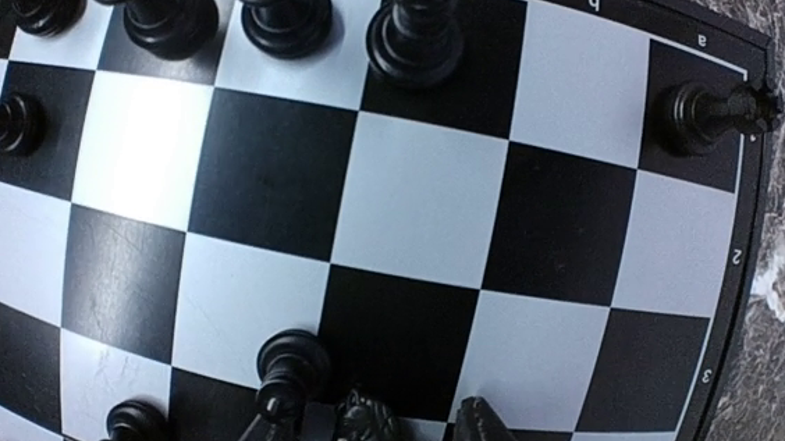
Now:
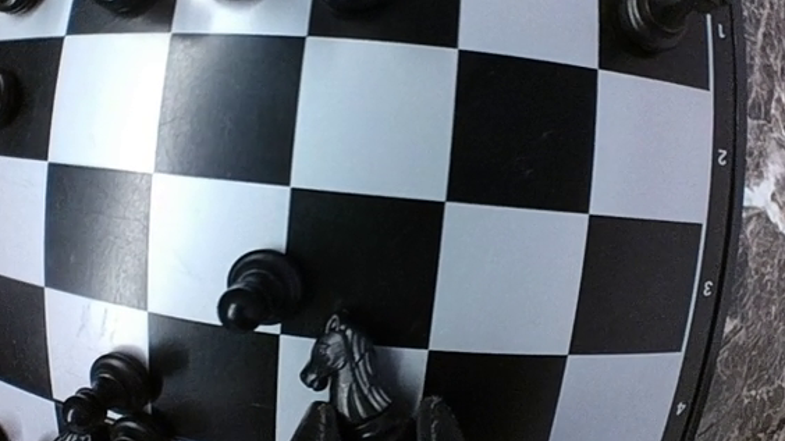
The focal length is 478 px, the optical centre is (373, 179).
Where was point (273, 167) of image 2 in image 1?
[314, 241]
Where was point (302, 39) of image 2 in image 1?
[354, 113]
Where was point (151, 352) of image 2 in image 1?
[171, 403]
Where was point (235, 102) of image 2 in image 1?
[279, 170]
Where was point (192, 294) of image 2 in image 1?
[220, 354]
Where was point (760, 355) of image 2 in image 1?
[743, 429]
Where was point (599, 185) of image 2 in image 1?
[623, 281]
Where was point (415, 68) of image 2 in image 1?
[465, 156]
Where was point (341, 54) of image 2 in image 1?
[393, 134]
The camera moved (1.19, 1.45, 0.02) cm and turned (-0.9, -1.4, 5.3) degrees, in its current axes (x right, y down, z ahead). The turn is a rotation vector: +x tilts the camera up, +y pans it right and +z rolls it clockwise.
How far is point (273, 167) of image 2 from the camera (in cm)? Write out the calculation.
In image 1: (314, 241)
Lens distortion: small
With the camera's turn undone = (314, 241) rotated by (0.9, 1.4, -5.3) degrees = (332, 238)
Parallax in y = 238 - 167 = 71 px
Pixels from centre = 238 - 179 = 59 px
Depth = (focal length · move down - pixels from centre · move ahead) / parallax = (478 · 1.45 - 59 · 0.02) / 71 = (693.1 - 1.18) / 71 = 691.92 / 71 = 9.7 cm
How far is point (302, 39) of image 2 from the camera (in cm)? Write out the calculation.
In image 1: (354, 113)
Lens distortion: small
With the camera's turn undone = (354, 113) rotated by (0.9, 1.4, -5.3) degrees = (359, 107)
Parallax in y = 107 - 39 = 68 px
Pixels from centre = 107 - 179 = -72 px
Depth = (focal length · move down - pixels from centre · move ahead) / parallax = (478 · 1.45 - (-72) · 0.02) / 68 = (693.1 - (-1.44)) / 68 = 694.54 / 68 = 10.2 cm
